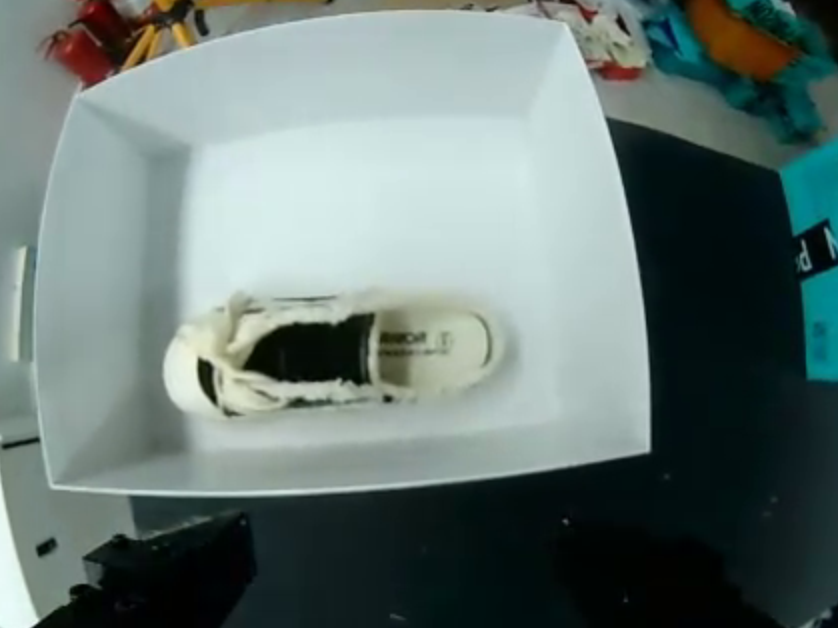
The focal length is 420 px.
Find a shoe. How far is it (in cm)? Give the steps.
Position in the image: (259, 357)
Edge pixels: (326, 297), (335, 405)
Size in the image = √((335 − 326)² + (405 − 297)²) = 108 px
Real size ≈ 6.7 cm
Distance = focal length × real size ÷ size in the image = 420 × 6.7 ÷ 108 = 26.1 cm
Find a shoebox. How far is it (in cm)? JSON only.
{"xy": [411, 153], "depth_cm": 34.0}
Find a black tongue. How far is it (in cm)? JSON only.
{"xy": [313, 351], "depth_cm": 27.8}
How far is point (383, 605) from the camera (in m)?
0.344
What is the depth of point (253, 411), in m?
0.273
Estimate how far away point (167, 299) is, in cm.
34.1
